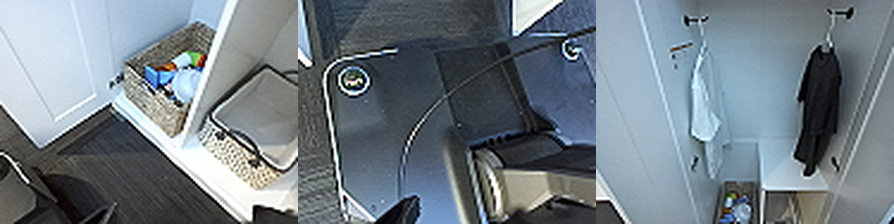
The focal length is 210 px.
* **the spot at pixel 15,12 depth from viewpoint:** 0.501 m
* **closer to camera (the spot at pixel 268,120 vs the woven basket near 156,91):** the woven basket near 156,91
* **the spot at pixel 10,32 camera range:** 0.519 m
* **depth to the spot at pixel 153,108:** 0.838 m
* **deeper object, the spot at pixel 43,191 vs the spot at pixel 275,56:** the spot at pixel 275,56
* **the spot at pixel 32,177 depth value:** 0.663 m
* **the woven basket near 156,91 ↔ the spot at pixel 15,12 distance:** 0.463 m
